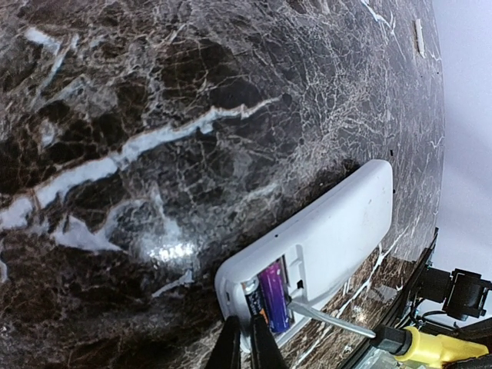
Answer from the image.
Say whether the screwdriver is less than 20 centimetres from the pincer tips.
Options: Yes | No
Yes
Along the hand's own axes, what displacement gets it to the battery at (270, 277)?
Right: 0.9 centimetres / up: 1.7 centimetres / forward: 1.0 centimetres.
